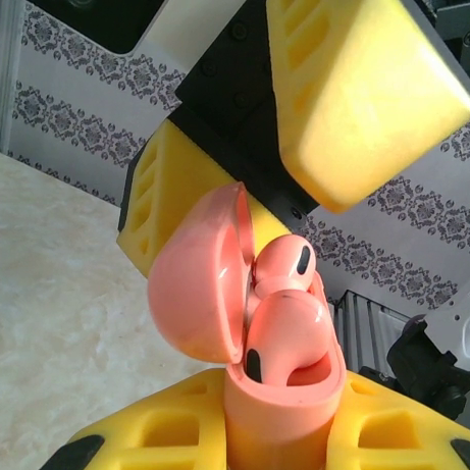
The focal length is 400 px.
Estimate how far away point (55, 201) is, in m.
0.628
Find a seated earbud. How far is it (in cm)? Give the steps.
Pixel: (292, 328)
Edges: (250, 329), (327, 348)
Span in the image = sqrt((327 - 250)^2 + (348 - 329)^2) = 79 px
True span ≈ 1.4 cm
Depth = focal length * true span / span in the image = 400 * 1.4 / 79 = 7.1 cm
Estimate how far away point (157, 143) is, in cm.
12.4
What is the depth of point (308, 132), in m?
0.066
